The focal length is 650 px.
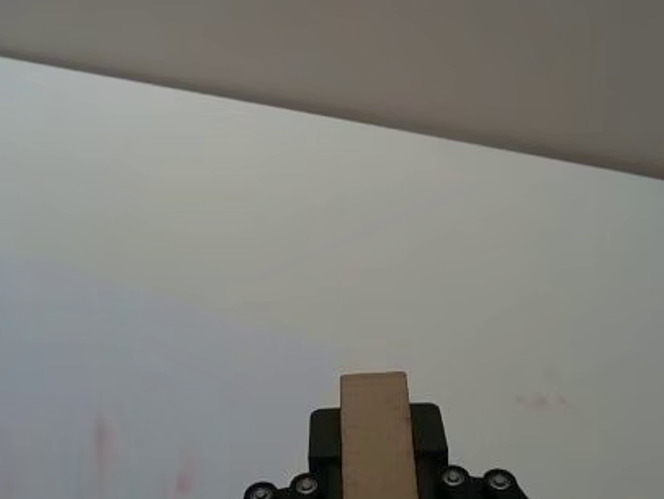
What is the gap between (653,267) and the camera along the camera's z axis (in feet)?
1.037

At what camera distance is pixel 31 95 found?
17.21 inches

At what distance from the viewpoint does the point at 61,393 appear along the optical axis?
262 mm

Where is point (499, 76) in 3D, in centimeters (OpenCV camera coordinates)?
(9.7, -10.0, 37.1)

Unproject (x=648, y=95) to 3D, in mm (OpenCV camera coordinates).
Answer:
(175, -85, 350)

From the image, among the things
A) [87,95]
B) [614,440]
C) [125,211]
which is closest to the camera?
[614,440]

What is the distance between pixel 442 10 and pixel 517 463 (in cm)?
24.4

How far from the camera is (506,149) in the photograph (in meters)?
0.400

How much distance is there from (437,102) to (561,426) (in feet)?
0.712

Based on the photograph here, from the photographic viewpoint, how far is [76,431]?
0.249 meters

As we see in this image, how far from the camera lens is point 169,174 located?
14.69 inches

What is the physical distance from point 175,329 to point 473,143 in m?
0.222

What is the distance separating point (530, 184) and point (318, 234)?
0.421 feet

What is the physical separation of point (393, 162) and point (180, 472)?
216 mm

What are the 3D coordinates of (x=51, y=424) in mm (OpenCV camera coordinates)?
(-108, 68, 251)

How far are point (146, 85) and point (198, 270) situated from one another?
189 millimetres

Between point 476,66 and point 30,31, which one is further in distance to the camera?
point 30,31

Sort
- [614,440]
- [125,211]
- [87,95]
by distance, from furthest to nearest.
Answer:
[87,95]
[125,211]
[614,440]

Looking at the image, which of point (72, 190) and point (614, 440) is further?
point (72, 190)

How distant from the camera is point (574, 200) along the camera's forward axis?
1.166 feet

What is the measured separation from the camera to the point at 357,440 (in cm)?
15.0

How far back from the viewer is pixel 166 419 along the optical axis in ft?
0.832

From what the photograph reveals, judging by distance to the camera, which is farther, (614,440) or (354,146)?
(354,146)
